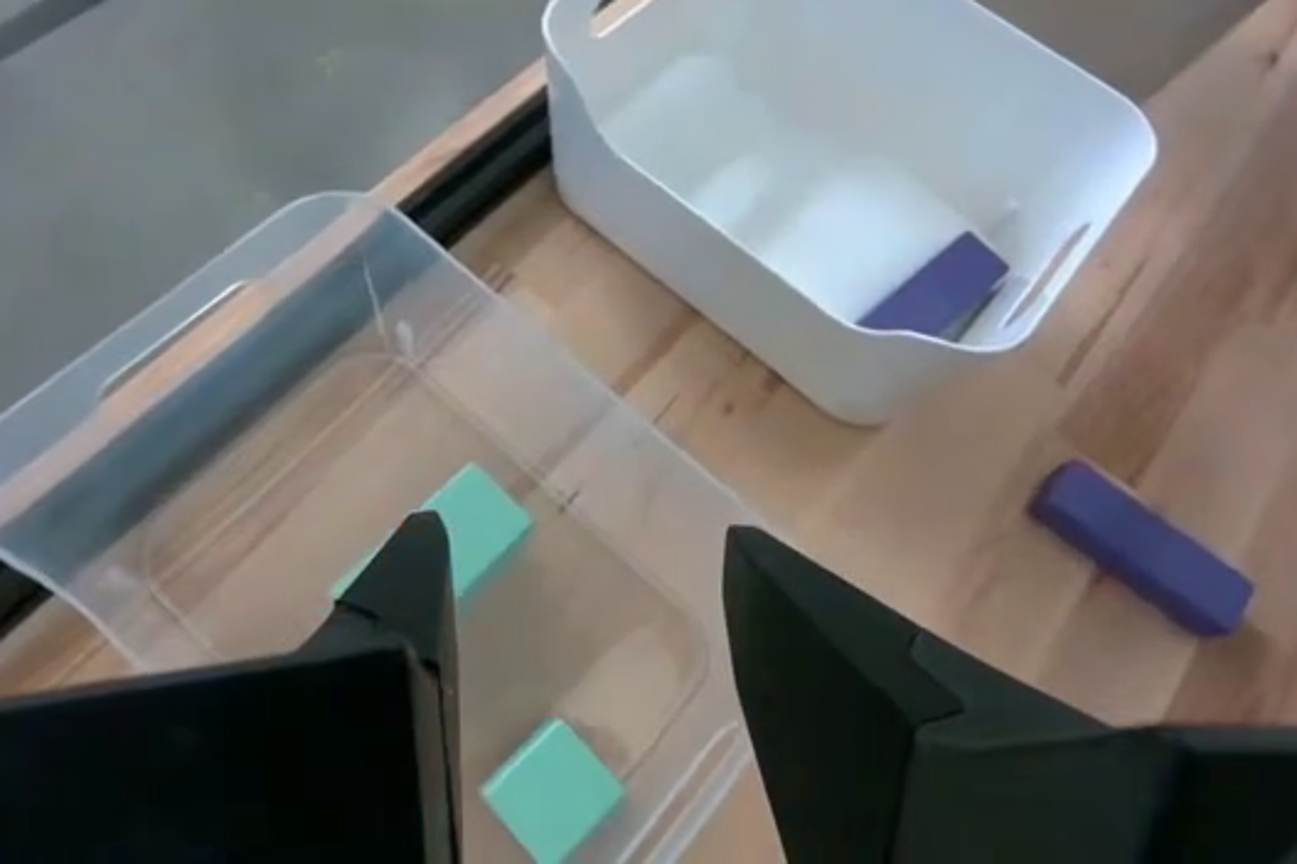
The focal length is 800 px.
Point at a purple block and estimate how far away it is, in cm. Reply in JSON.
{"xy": [1140, 547], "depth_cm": 29.1}
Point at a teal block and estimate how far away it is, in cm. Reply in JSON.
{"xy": [550, 791], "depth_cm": 22.3}
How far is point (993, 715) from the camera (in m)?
0.06
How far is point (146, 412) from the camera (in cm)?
25.4
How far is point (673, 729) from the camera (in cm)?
26.5
